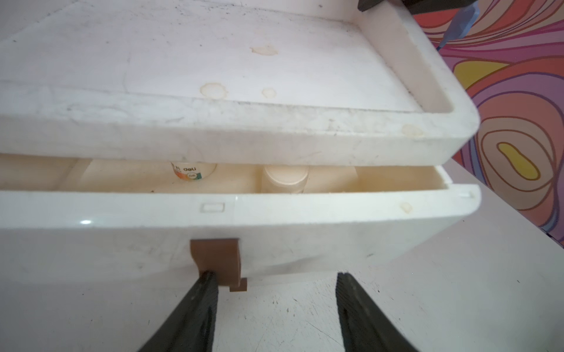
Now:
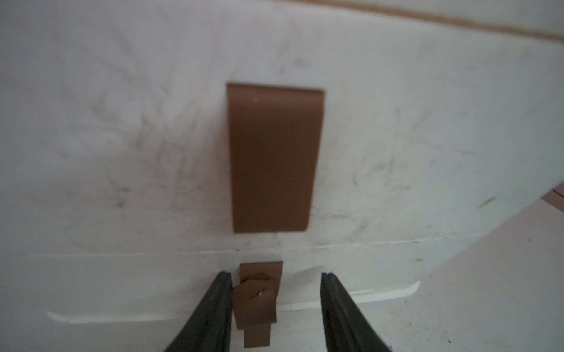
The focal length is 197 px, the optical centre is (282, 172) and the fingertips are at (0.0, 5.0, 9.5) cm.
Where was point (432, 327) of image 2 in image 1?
[368, 282]
